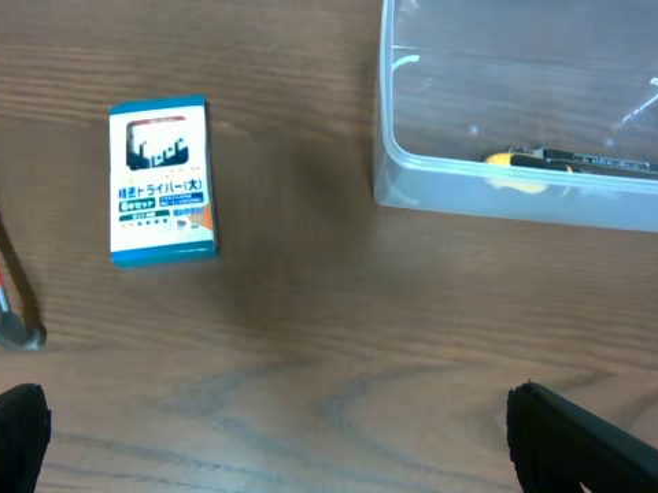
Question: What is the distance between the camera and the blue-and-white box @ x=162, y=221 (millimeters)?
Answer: 331

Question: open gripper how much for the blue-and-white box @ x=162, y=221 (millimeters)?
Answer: 77

